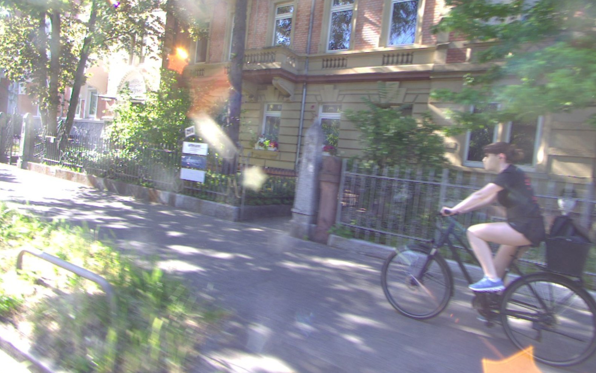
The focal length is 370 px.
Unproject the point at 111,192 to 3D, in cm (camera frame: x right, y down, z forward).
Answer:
(-511, 16, 1020)

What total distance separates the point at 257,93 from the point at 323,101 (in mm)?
3006

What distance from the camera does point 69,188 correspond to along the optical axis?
10.1 meters

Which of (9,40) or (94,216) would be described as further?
(9,40)

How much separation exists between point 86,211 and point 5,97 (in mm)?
31690

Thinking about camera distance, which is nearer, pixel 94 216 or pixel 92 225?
pixel 92 225

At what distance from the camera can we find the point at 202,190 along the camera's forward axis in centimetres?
815

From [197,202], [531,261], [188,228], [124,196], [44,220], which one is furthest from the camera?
[124,196]

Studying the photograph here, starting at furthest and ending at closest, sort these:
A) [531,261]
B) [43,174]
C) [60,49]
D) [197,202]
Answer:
[43,174] → [60,49] → [197,202] → [531,261]

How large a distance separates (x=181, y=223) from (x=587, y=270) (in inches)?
235

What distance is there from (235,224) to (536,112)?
531 centimetres

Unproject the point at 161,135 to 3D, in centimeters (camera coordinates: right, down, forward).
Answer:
(-408, -148, 1118)

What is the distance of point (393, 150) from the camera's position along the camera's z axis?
6204 millimetres

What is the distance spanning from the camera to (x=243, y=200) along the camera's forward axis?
7.58m

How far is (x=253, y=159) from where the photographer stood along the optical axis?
14.9 m

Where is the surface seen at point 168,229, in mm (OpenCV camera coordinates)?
(-2221, 704, 6404)

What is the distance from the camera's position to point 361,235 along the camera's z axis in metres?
6.23

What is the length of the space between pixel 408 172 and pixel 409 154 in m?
1.06

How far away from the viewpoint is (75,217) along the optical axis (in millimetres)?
6733

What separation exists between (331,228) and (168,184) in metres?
4.60

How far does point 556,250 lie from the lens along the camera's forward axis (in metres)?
2.97

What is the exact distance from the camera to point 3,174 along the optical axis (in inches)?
464

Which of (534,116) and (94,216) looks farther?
(94,216)
